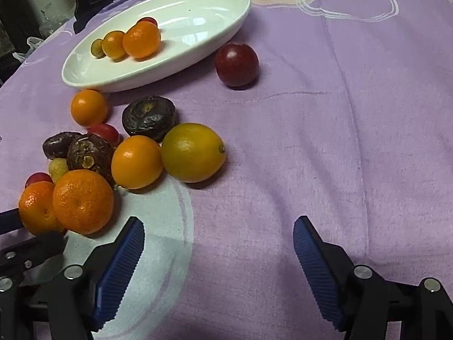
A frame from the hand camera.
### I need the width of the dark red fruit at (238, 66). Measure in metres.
About 0.037 metres

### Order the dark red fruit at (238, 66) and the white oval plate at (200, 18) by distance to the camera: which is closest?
The dark red fruit

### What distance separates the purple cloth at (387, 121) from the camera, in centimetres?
About 16.0 centimetres

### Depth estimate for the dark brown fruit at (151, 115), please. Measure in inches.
About 7.6 inches

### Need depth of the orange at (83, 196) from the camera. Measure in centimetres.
About 14.7 centimetres

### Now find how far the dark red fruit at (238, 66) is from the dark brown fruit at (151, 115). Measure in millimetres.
About 80 millimetres

